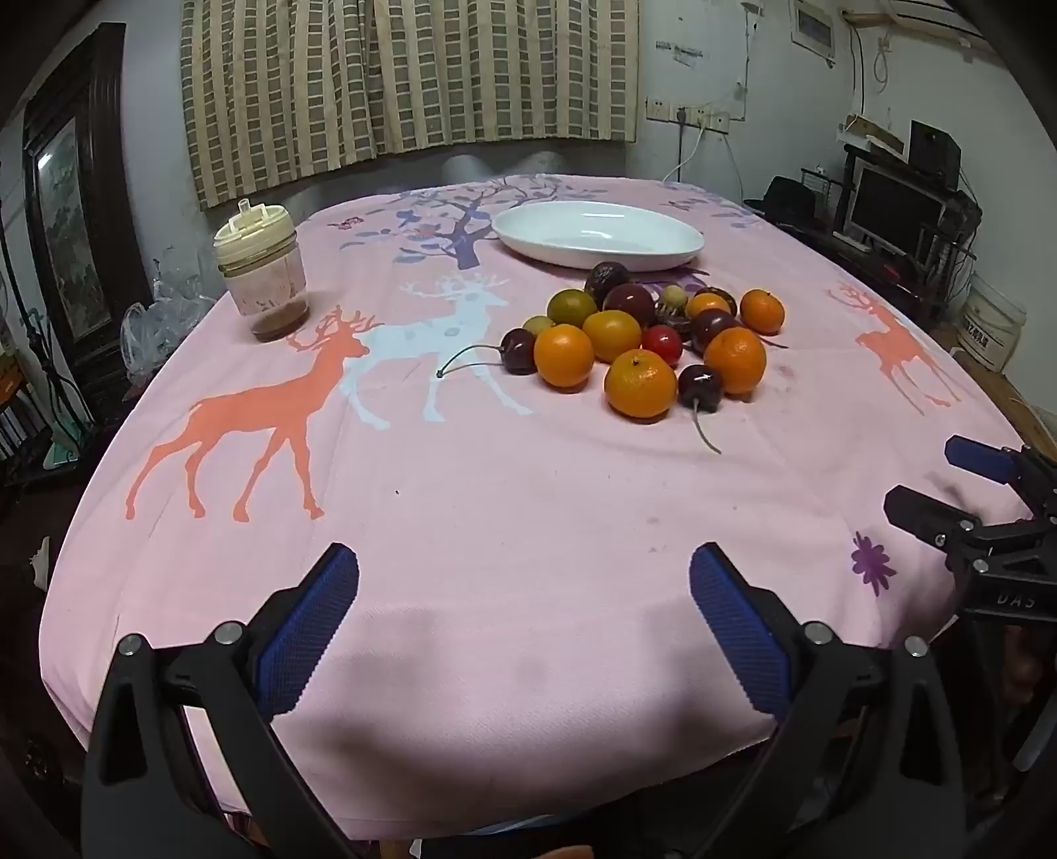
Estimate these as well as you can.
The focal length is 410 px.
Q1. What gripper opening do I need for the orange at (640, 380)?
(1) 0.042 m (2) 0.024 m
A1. (1) 0.042 m

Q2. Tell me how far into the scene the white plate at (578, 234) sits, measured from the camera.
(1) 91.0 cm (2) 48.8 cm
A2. (2) 48.8 cm

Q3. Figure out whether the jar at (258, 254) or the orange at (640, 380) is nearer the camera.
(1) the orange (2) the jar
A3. (1) the orange

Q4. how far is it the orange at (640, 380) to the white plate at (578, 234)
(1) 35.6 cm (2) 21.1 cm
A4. (1) 35.6 cm

